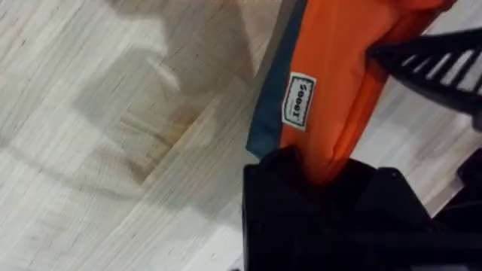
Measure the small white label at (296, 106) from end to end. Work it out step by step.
True size ≈ 3.3 cm
Opposite edges: (292, 125), (303, 74)
Size in pixels = sqrt((303 - 292)^2 + (125 - 74)^2) = 52 px
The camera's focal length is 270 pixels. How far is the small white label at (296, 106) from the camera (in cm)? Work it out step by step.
Depth = focal length * true size / size in pixels = 270 * 3.3 / 52 = 17.1 cm
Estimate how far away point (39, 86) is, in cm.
18.1
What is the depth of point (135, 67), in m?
0.195
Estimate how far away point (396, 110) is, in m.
0.289
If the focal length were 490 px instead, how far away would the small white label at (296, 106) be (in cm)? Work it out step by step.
Depth = focal length * true size / size in pixels = 490 * 3.3 / 52 = 31.1 cm
